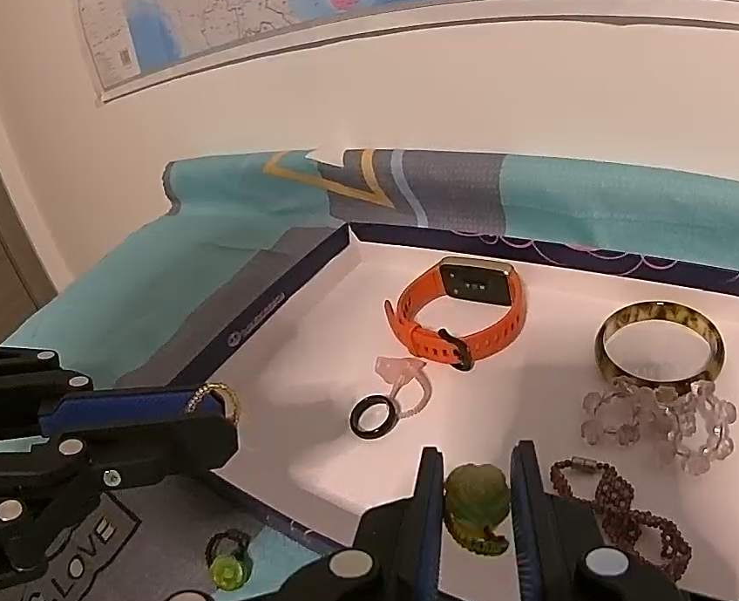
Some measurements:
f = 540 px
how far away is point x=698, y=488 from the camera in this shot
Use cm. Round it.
Approx. 16 cm.
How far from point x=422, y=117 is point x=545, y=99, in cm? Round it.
Approx. 10 cm.
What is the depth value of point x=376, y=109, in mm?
Approx. 402 mm.
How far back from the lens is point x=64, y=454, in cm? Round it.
Approx. 12 cm.
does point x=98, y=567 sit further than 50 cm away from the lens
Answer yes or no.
No.
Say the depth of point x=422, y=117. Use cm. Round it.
Approx. 38 cm.
